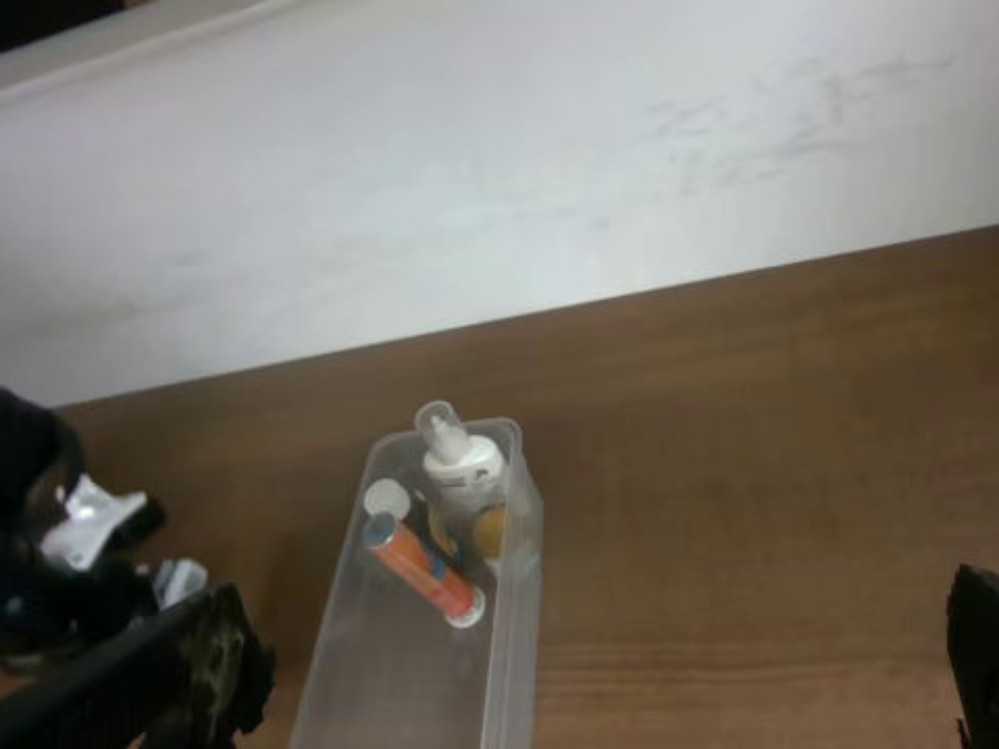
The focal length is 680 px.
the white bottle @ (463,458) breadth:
55 millimetres
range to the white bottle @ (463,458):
526 millimetres
